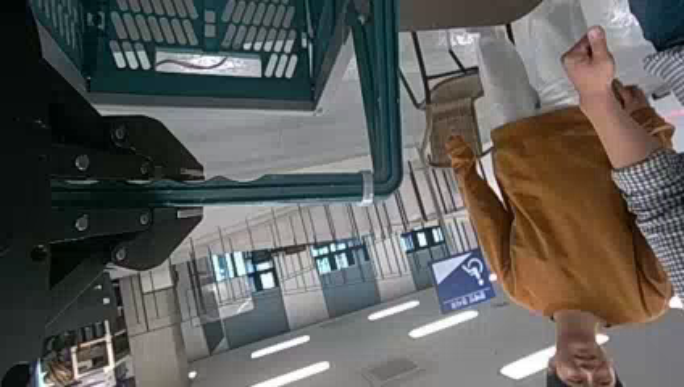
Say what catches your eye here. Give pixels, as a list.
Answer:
- handle [258, 187]
- crate [194, 41]

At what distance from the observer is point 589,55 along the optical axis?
586mm

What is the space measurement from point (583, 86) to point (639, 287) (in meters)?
0.599

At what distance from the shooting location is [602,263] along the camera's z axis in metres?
0.916

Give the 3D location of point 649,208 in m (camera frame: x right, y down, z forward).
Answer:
(0.559, 0.021, 0.637)

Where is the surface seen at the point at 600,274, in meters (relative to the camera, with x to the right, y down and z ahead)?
(0.681, 0.206, 0.921)

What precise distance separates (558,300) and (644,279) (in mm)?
203

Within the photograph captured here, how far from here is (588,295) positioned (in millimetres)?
940

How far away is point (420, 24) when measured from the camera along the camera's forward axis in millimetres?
557

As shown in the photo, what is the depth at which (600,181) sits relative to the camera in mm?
937

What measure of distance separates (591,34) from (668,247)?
15.77 inches

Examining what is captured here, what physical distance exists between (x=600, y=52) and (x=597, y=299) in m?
0.677

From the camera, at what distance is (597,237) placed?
0.921 meters

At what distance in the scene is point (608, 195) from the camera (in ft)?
3.025

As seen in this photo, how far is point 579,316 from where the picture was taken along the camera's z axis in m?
0.937
